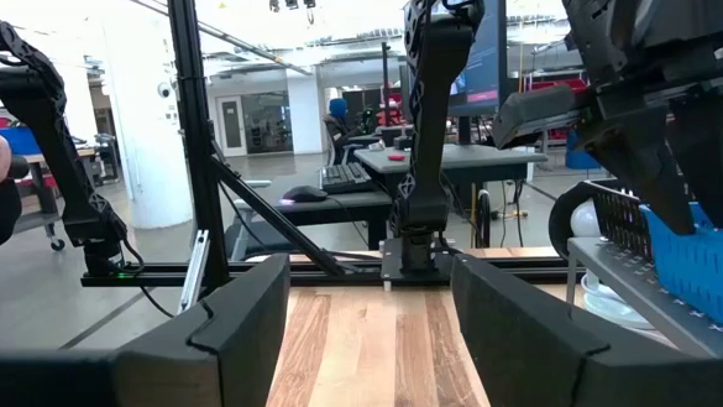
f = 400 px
Ignoring sideways offset, the blue basket located at (691,256) is ahead of the fingertips along the approach axis by 101 mm.
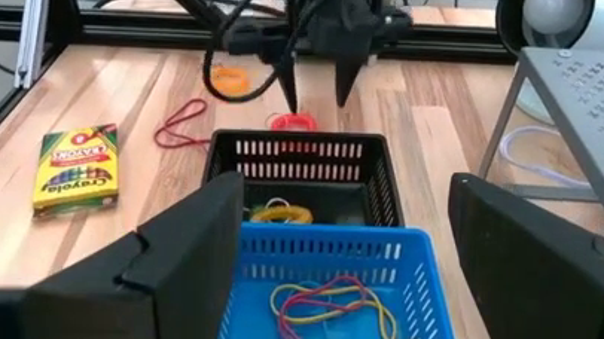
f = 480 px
Ignoring sideways offset, the yellow-and-green crayon box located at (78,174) is ahead of the fingertips along the approach axis by 298 mm.
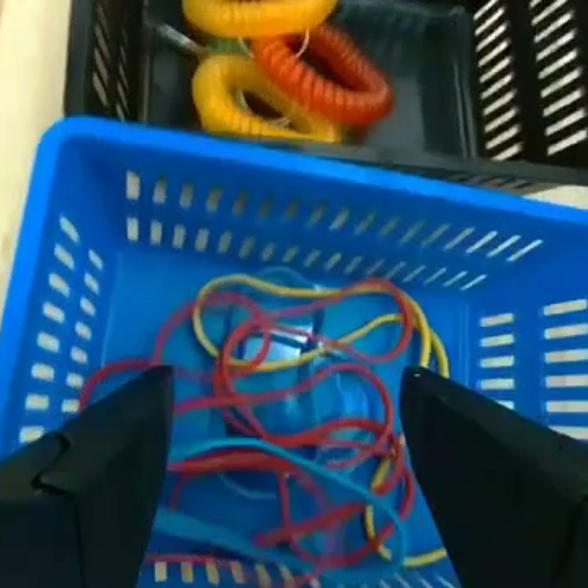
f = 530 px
Ignoring sideways offset, the blue basket located at (165,209) is ahead of the fingertips along the approach axis by 49 mm.
